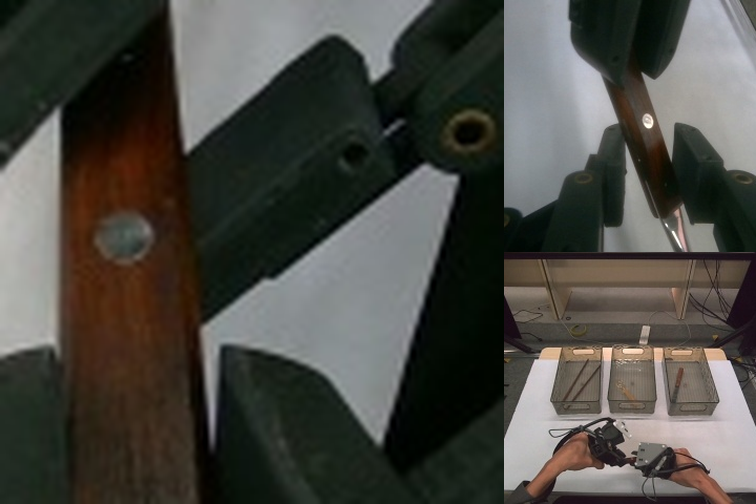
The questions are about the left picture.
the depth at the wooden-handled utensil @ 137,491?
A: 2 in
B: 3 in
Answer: B
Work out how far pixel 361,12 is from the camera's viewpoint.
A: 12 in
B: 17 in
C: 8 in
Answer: C
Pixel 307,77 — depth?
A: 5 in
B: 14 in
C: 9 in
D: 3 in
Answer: A
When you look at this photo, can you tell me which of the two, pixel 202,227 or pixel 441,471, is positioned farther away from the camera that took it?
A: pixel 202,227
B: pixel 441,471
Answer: B
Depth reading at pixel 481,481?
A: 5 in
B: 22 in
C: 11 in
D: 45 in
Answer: C
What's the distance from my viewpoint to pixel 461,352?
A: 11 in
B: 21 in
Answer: A
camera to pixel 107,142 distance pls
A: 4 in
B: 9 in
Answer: A
